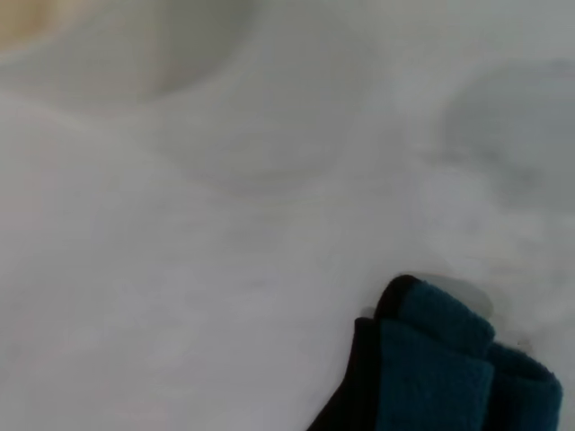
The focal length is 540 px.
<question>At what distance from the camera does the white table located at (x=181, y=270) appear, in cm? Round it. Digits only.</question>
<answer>22</answer>
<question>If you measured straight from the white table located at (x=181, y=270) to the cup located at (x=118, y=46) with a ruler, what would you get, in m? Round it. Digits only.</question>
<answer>0.09</answer>
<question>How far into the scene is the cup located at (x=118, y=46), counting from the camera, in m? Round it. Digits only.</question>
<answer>0.21</answer>
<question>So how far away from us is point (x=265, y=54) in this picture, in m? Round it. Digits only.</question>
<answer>0.21</answer>
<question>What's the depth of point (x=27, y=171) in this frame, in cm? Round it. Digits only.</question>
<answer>22</answer>
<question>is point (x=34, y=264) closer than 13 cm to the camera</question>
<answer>no</answer>
